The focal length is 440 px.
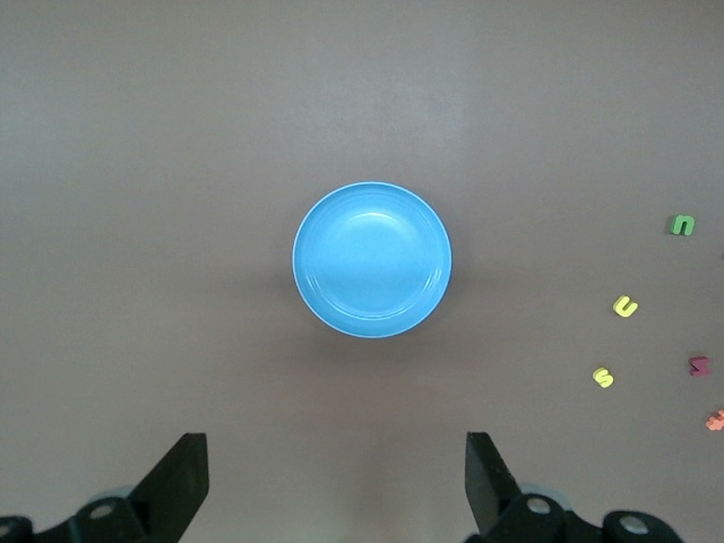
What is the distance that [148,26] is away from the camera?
0.52 meters

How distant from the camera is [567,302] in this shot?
57.4 cm

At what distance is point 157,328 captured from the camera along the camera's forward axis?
1.956ft

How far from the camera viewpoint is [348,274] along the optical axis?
568 mm

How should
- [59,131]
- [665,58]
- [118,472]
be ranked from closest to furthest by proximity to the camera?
1. [665,58]
2. [59,131]
3. [118,472]

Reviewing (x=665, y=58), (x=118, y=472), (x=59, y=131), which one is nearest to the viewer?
(x=665, y=58)

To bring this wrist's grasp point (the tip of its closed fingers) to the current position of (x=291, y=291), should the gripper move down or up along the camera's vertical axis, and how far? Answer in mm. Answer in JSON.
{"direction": "up", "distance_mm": 43}

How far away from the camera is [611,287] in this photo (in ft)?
1.86

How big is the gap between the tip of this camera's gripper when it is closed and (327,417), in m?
0.47

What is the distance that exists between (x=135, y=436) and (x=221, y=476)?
0.14 m

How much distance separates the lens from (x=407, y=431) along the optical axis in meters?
0.62

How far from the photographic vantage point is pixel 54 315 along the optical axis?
59.7cm

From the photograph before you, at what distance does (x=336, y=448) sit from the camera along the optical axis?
62.4cm

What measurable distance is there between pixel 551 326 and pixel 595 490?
0.26 m

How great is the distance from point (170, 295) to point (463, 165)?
41.9 centimetres

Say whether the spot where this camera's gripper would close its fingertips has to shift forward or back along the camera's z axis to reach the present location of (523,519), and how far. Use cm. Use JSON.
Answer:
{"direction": "back", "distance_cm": 6.4}

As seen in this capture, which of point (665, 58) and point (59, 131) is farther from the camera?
point (59, 131)

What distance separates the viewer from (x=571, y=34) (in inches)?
20.03

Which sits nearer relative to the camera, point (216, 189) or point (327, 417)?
point (216, 189)

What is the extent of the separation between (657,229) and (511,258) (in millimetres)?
186

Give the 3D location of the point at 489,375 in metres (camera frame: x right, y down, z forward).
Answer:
(0.169, 0.134, 0.597)

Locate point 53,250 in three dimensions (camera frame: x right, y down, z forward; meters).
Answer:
(-0.416, -0.034, 0.579)

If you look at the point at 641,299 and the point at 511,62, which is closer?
the point at 511,62

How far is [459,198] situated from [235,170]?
0.28 m

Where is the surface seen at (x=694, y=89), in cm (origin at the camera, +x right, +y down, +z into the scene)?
(39.0, -22.2, 51.7)

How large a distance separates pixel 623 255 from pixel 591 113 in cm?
18.2

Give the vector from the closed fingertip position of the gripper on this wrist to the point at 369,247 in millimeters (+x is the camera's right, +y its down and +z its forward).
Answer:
(15, -100, 397)
